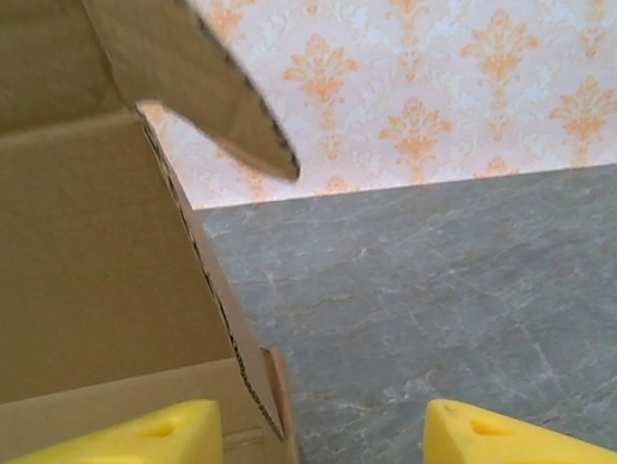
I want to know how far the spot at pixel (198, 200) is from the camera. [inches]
I'd estimate 19.9 inches.
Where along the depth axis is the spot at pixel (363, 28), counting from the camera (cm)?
Its depth is about 41.9 centimetres.
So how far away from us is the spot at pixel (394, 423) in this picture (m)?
About 0.269 metres from the camera.
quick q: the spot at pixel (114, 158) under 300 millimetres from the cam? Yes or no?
Yes.
